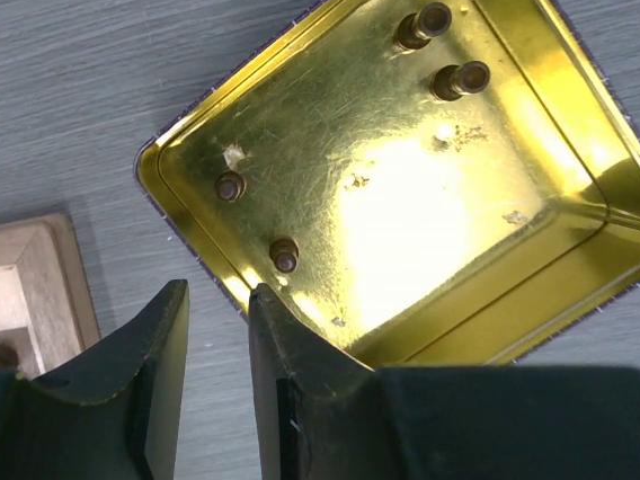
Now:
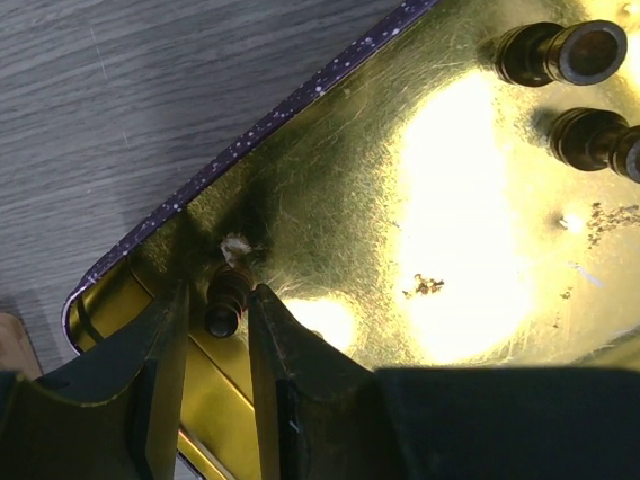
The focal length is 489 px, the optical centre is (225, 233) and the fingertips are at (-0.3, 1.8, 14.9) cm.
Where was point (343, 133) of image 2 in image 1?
[304, 78]
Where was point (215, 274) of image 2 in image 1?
[220, 173]
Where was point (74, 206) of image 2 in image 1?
[121, 131]
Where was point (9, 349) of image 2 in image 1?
[58, 245]
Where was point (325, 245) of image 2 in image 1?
[292, 154]
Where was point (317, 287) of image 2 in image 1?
[287, 184]
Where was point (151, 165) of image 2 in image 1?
[177, 102]
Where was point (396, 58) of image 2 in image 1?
[334, 32]
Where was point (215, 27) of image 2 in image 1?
[224, 13]
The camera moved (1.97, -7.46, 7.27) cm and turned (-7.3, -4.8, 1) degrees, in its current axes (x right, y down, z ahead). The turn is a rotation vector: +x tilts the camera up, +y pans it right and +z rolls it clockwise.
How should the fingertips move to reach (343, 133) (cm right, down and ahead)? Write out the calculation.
Match in image 1: (304, 78)
Lens distortion: small
With the camera's turn undone = (304, 78) rotated by (7.3, 4.8, -1) degrees = (349, 1)
Shift in y = 1 - 133 = -132 px
Pixels from centre = 1 - 233 = -232 px
Depth = (focal length * move down - pixels from centre * move ahead) / shift = (489 * (-7.46) - (-232) * 7.27) / (-132) = (-3647.94 - (-1686.64)) / (-132) = -1961.3 / (-132) = 14.9 cm
Right of the camera = (x - centre x) * depth / focal length = (343 - 225) * 14.9 / 489 = 3.6 cm
Down from the camera = (y - centre y) * depth / focal length = (133 - 233) * 14.9 / 489 = -3.0 cm
From the fingertips = (right, down, depth) - fingertips = (3.6, -3.0, 14.9) - (-0.3, 1.8, 14.9) = (3.9, -4.8, 0.0) cm
Would closing now pinch that exact spot? no
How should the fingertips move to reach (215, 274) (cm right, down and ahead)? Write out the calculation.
Match in image 1: (220, 173)
Lens distortion: small
With the camera's turn undone = (220, 173) rotated by (7.3, 4.8, -1) degrees = (260, 108)
Shift in y = 108 - 274 = -166 px
Pixels from centre = 108 - 233 = -125 px
Depth = (focal length * move down - pixels from centre * move ahead) / shift = (489 * (-7.46) - (-125) * 7.27) / (-166) = (-3647.94 - (-908.75)) / (-166) = -2739.19 / (-166) = 16.5 cm
Right of the camera = (x - centre x) * depth / focal length = (215 - 225) * 16.5 / 489 = -0.3 cm
Down from the camera = (y - centre y) * depth / focal length = (274 - 233) * 16.5 / 489 = 1.4 cm
From the fingertips = (right, down, depth) - fingertips = (-0.3, 1.4, 16.5) - (-0.3, 1.8, 14.9) = (0.0, -0.4, 1.6) cm
Would closing now pinch that exact spot? maybe
